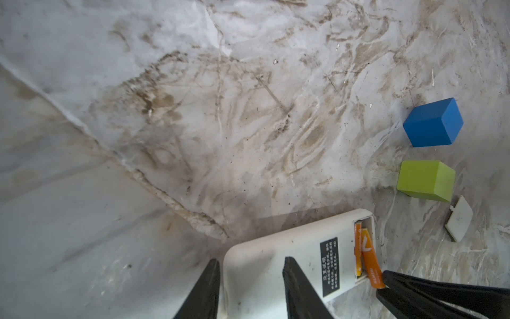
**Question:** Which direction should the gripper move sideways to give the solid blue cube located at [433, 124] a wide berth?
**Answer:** left

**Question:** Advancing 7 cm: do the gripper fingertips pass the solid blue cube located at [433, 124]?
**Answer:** No

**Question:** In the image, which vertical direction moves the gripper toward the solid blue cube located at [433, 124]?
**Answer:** up

